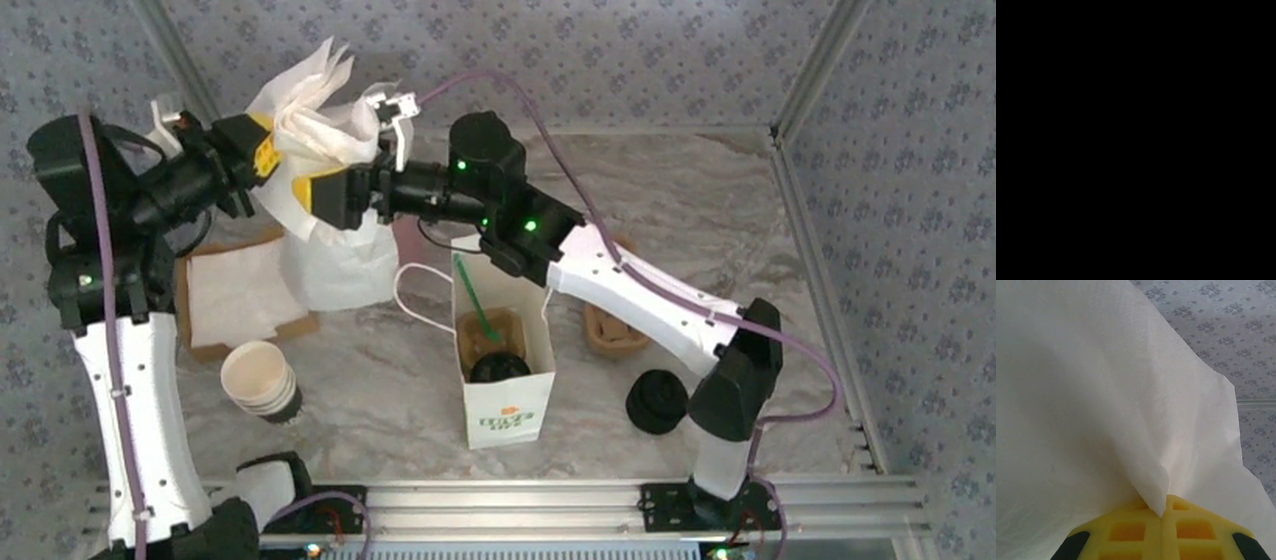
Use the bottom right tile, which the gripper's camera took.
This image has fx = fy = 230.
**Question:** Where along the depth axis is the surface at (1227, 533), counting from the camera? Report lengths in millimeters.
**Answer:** 59 mm

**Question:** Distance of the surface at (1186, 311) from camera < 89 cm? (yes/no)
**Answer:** yes

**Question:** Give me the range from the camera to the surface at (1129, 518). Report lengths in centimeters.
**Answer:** 7.1 cm

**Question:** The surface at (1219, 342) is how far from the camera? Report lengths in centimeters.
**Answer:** 67.3 cm

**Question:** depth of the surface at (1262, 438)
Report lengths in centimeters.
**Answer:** 90.2 cm

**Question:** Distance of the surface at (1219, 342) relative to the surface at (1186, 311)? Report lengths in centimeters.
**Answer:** 15.8 cm

